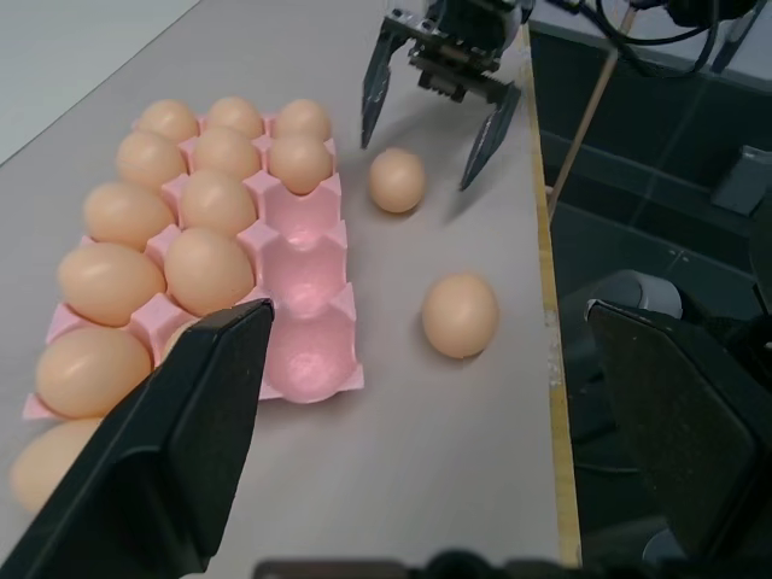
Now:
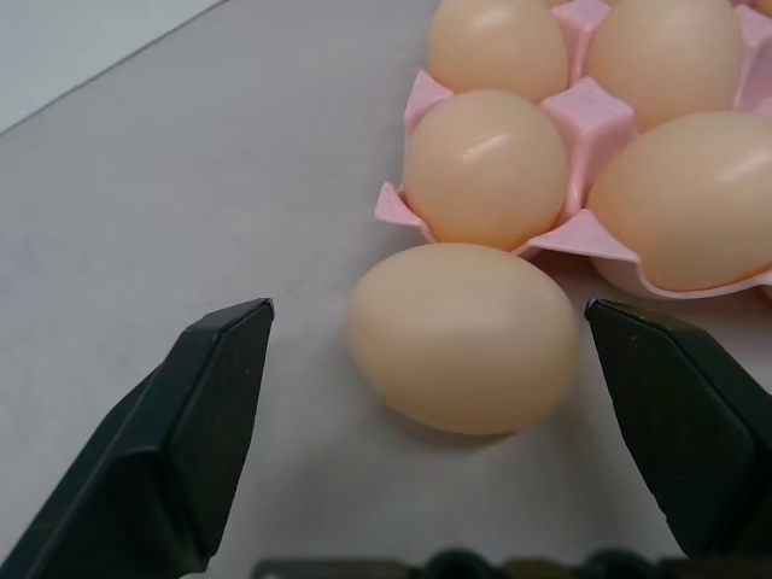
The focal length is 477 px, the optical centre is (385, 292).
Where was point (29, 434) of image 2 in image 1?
out of view
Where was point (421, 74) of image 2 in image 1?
[59, 307]
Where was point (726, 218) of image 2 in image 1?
hidden
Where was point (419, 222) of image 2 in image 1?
[52, 414]
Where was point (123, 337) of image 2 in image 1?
out of view
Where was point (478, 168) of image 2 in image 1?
[69, 385]
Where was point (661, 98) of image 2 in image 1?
[194, 301]
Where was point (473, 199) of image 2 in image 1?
[72, 400]
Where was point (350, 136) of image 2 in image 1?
[33, 342]
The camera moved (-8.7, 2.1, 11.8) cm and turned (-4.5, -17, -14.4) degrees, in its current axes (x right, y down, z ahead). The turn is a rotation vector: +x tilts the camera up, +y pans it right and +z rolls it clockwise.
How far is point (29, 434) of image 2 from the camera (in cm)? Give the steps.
Match in image 1: out of view, so can't triangulate
Depth ≈ 10.2 cm
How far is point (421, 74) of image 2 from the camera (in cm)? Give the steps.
Match in image 1: (59, 307)
Lens distortion: small
With the camera's turn undone = (59, 307) rotated by (4.5, 17, 14.4) degrees = (243, 215)
Disparity in x = 243 − 421 = -178 px
Pixels from centre = 243 − 385 = -142 px
Depth = (focal length × move right − pixels from centre × move ahead) ÷ disparity = (477 × (-8.7) − (-142) × 11.8) ÷ (-178) = (-4149.9 − (-1675.6)) ÷ (-178) = -2474.3 ÷ (-178) = 13.9 cm
